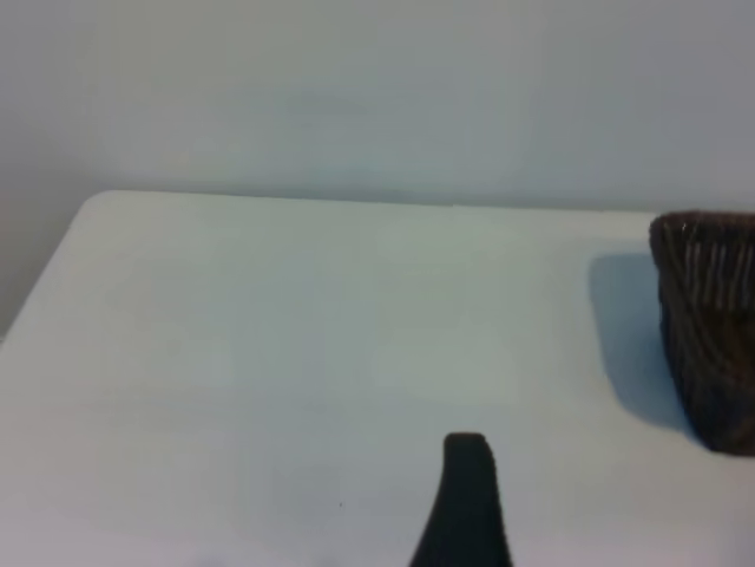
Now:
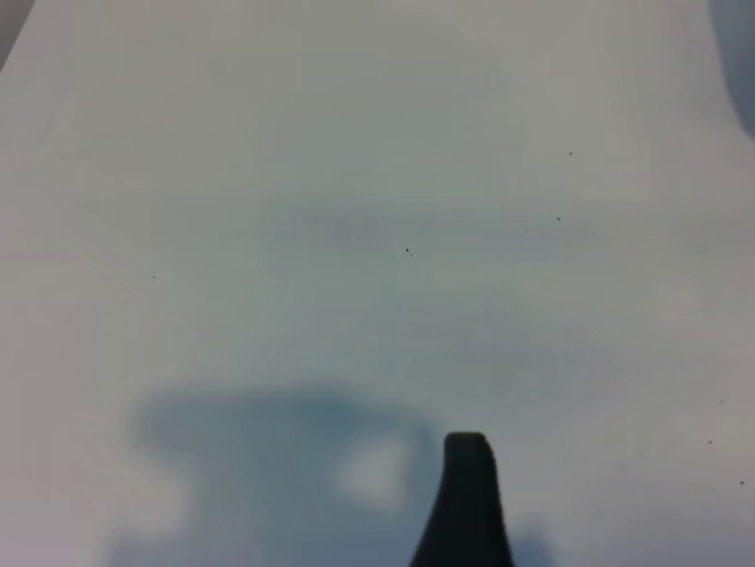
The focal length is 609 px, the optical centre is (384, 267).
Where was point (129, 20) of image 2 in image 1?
[125, 261]
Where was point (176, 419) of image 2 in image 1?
out of view
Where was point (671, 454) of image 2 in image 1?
out of view
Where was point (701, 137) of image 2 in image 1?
[573, 379]
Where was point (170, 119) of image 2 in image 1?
[151, 347]
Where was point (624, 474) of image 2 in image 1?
out of view
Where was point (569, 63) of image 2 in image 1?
[474, 312]
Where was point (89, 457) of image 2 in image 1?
out of view
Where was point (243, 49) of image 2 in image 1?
[217, 288]
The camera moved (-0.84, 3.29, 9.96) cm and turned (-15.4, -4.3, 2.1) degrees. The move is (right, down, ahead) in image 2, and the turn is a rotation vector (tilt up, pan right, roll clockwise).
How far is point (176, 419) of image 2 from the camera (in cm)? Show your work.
In image 1: out of view, so can't triangulate
Depth by eye: about 30.0 cm
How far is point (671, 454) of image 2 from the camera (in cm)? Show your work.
In image 1: out of view, so can't triangulate
Depth by eye: about 28.6 cm
